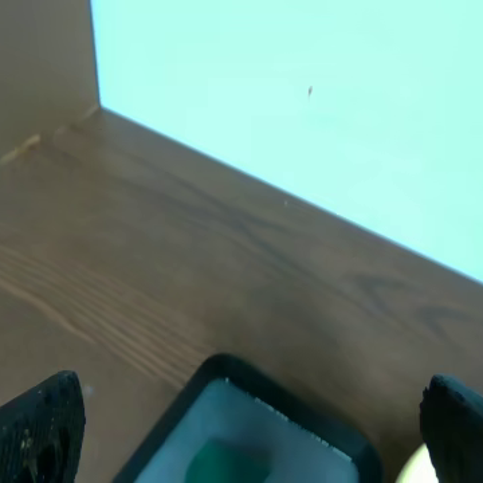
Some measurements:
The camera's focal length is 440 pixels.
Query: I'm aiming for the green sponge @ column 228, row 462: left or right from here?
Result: Left
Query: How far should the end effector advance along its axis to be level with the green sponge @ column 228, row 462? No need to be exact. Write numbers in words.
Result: One hundred seventy-six millimetres
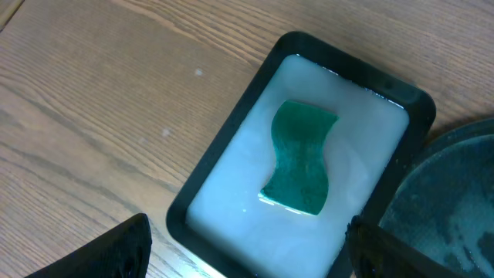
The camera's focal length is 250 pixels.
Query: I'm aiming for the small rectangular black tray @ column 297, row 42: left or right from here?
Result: Right
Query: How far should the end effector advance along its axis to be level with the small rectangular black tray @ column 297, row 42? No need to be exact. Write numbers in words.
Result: Two hundred forty-seven millimetres
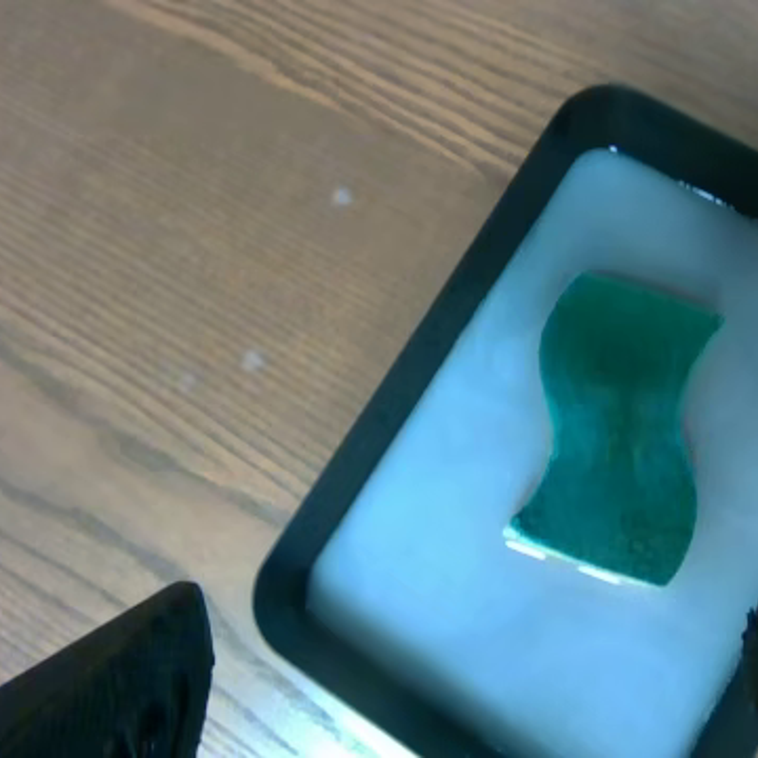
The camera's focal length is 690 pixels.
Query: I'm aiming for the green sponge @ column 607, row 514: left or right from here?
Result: Right
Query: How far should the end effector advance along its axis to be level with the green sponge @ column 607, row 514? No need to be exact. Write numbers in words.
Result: One hundred forty-two millimetres
